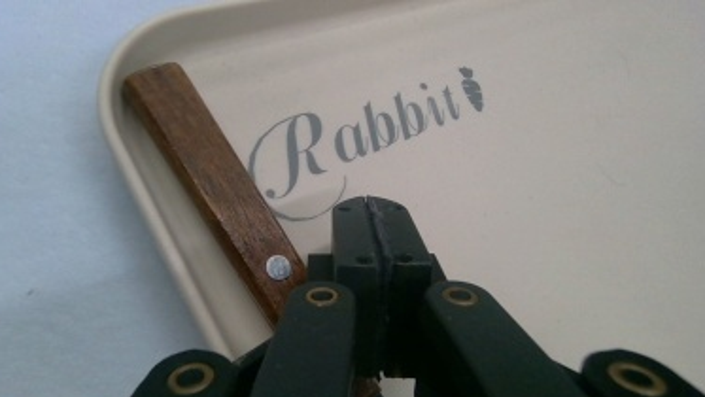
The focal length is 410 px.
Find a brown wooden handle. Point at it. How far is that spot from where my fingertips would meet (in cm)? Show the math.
Where the fingertips would meet: pixel (360, 250), depth ≈ 11.2 cm
Brown wooden handle: pixel (203, 167), depth ≈ 10.0 cm
Ahead = object depth - fingertip depth = 10.0 - 11.2 = -1.2 cm
Right of the fingertips ≈ -3.9 cm
Down from the fingertips ≈ -2.1 cm
Straight-line distance = √(ahead² + right² + down²) = √((-1.2)² + (-3.9)² + (-2.1)²) = 4.6 cm
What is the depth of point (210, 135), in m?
0.103
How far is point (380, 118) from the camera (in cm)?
13.6
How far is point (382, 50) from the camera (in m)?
0.147
